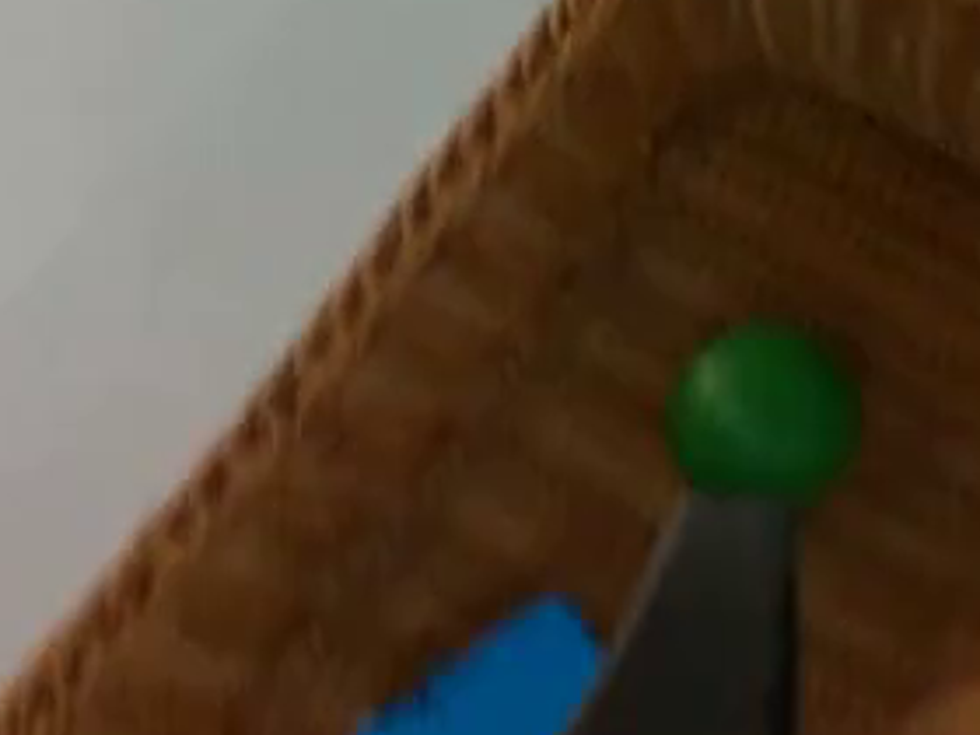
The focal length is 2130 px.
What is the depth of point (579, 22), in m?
0.49
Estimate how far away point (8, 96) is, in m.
0.55
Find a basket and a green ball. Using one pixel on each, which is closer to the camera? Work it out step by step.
Basket: pixel (785, 106), depth ≈ 54.5 cm
Green ball: pixel (761, 414), depth ≈ 47.2 cm
Compare the depths: 47.2 < 54.5
Closer: green ball
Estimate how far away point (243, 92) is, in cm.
55.6
